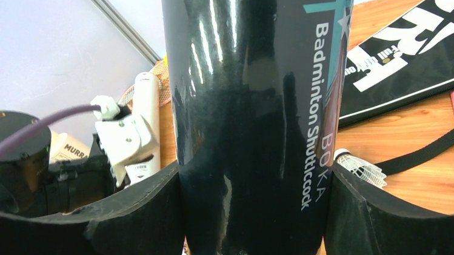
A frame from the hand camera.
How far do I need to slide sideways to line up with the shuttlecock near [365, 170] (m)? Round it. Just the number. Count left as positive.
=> -0.14
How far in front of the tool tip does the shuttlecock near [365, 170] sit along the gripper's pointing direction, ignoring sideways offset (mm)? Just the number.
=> 83
